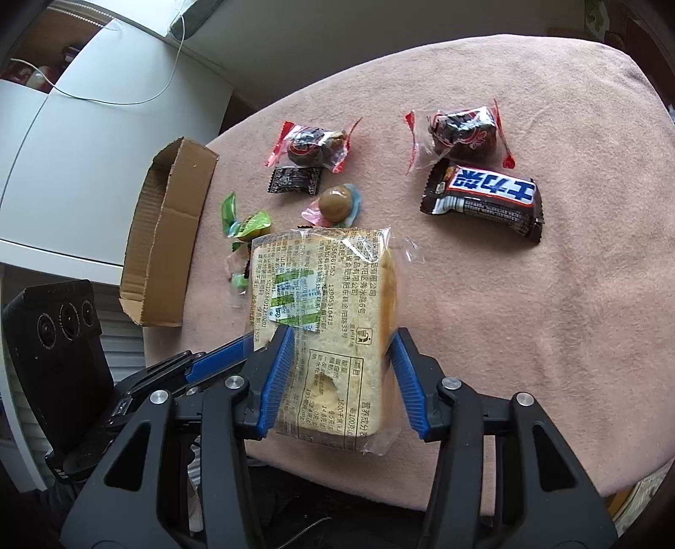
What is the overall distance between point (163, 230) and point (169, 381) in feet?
0.66

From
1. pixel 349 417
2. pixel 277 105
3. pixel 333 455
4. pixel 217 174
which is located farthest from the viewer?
pixel 217 174

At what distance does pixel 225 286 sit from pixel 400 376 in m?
0.22

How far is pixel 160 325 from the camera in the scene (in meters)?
0.27

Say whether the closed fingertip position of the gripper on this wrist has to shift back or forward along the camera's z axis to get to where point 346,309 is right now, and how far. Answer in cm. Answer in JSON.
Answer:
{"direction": "back", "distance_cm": 1.8}

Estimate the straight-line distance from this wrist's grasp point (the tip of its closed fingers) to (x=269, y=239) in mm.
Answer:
66

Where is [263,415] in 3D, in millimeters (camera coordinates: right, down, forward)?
(-22, 44, 65)

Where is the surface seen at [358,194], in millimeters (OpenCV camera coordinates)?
(14, -54, 188)

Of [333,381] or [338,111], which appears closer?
[333,381]

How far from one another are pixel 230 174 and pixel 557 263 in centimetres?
33.8

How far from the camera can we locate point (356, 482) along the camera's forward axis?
15.1 centimetres

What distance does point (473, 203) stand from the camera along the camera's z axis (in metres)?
0.13

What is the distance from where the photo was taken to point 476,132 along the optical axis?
0.12 metres

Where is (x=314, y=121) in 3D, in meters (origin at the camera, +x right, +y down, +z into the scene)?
(-0.024, -0.146, 0.232)

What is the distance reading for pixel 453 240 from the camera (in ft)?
0.50

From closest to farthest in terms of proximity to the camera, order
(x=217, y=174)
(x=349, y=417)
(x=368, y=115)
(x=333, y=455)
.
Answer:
(x=349, y=417), (x=333, y=455), (x=368, y=115), (x=217, y=174)

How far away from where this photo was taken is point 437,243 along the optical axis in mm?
158

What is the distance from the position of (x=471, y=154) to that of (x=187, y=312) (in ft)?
1.14

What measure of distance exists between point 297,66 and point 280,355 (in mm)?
795

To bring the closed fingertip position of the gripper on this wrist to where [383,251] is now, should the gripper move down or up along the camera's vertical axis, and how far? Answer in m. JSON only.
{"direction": "up", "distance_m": 0.043}

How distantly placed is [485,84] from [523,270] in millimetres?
152

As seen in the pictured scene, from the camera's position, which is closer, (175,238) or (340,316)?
(340,316)

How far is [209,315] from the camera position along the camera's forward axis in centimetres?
26.5

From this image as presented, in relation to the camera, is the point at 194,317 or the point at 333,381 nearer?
the point at 333,381

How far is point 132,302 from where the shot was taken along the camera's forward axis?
0.34 meters

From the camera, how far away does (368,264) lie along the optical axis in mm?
110

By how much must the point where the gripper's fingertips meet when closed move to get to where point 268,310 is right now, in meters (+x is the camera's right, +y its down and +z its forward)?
(-0.039, -0.014, 0.004)
